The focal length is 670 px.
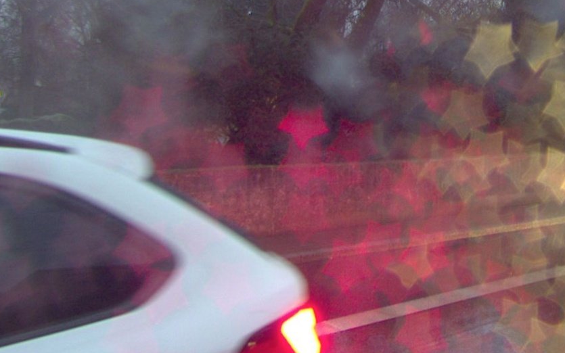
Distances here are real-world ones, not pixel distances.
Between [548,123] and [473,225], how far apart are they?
5.91 meters

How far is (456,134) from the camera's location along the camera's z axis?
37.7ft

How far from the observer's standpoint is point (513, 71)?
12.8 m

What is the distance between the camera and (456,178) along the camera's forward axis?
9.68 meters

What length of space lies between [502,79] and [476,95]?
95 centimetres

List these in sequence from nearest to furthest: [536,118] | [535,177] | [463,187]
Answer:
[463,187] < [535,177] < [536,118]

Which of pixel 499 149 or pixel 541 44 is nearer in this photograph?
pixel 499 149

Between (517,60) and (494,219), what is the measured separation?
6416mm

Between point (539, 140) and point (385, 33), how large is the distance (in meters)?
14.0

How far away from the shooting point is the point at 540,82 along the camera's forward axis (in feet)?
44.5

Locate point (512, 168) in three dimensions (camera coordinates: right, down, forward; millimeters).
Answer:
(3697, -119, 10398)

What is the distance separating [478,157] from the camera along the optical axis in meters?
9.93

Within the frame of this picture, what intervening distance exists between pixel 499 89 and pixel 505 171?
2395mm

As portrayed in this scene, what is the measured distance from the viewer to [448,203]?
963cm

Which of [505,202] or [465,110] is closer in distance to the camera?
[505,202]

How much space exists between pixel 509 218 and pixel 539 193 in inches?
73.8

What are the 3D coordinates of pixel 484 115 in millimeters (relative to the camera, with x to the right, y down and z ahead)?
(3655, -1041, 11712)

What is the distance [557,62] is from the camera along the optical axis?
45.2 ft

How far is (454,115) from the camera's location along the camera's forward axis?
36.7 ft

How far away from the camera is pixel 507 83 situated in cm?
1218

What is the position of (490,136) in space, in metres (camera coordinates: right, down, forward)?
(3.85, -0.69, 11.94)

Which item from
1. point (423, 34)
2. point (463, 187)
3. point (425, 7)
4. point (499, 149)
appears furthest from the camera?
point (423, 34)

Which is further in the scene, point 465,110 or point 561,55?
point 561,55
